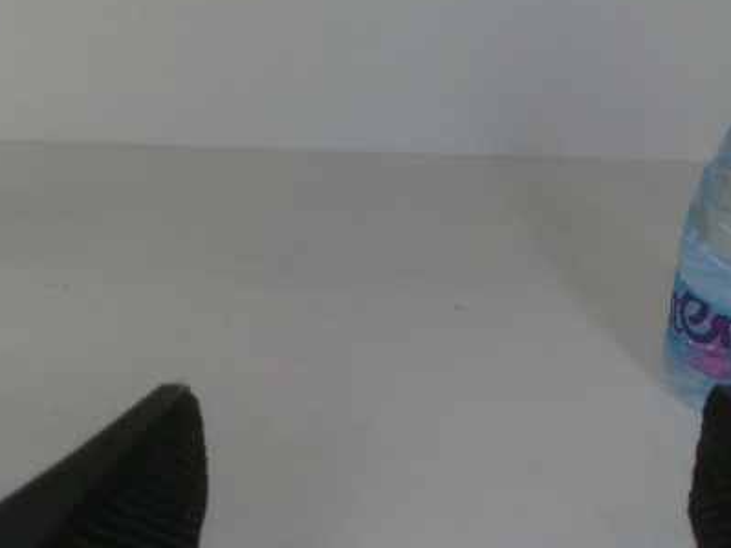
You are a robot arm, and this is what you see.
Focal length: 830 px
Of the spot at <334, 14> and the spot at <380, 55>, the spot at <334, 14> is higher.
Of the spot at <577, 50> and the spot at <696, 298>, the spot at <696, 298> is lower.
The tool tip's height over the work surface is 6.9 inches.
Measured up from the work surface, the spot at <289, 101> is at 1.5 inches.
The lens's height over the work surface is 10.2 inches.
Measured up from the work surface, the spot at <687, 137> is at 0.7 inches.
